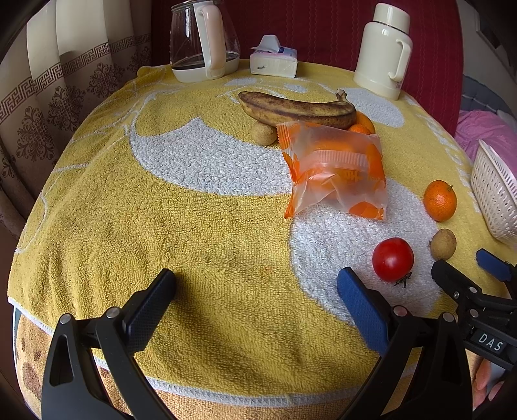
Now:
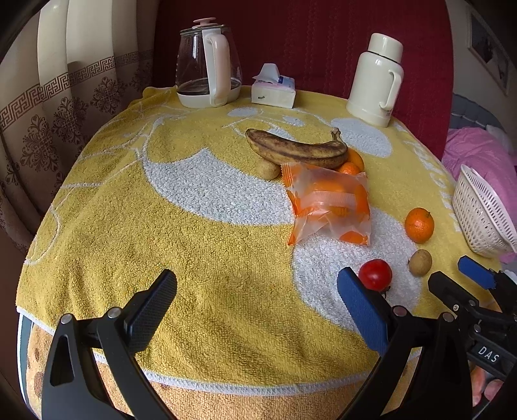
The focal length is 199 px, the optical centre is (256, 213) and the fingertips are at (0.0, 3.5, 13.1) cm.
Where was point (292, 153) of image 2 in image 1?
[289, 111]
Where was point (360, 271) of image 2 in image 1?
[375, 252]
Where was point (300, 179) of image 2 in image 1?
[298, 139]
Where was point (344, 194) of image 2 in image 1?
[353, 155]
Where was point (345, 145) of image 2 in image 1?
[352, 106]
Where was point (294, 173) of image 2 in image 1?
[292, 133]
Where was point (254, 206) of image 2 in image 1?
[246, 174]
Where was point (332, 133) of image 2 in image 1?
[337, 95]
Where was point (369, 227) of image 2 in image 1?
[384, 198]
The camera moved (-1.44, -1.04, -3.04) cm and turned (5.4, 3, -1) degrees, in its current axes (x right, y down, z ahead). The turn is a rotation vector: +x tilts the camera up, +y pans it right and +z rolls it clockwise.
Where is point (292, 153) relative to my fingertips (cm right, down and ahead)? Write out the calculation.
In image 1: (289, 111)
Lens distortion: too large to triangulate
Depth ≈ 18.3 cm
Right of the camera ≈ 3.5 cm
Down from the camera ≈ -5.7 cm
Offset = (right, down, depth) - fingertips = (3.5, -5.7, 18.3) - (0.0, 3.5, 13.1) = (3.5, -9.2, 5.2) cm
If I closed now, would that point be between the fingertips? no
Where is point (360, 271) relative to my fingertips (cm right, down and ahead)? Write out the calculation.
In image 1: (375, 252)
Lens distortion: too large to triangulate
Depth ≈ 14.0 cm
Right of the camera ≈ 8.4 cm
Down from the camera ≈ 4.7 cm
Offset = (right, down, depth) - fingertips = (8.4, 4.7, 14.0) - (0.0, 3.5, 13.1) = (8.4, 1.2, 0.9) cm
If I closed now, would that point be between the fingertips? no
